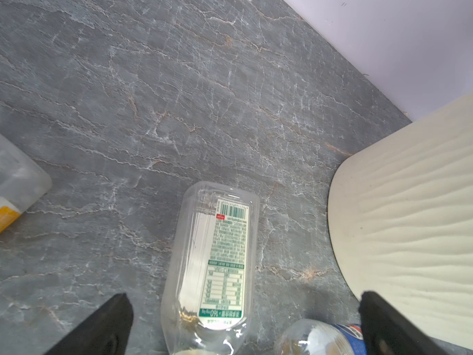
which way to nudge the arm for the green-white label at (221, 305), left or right Left.
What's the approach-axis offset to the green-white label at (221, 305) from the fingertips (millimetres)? ~38 mm.
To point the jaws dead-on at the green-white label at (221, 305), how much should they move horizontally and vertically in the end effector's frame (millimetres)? Left: 11 mm and down: 50 mm.
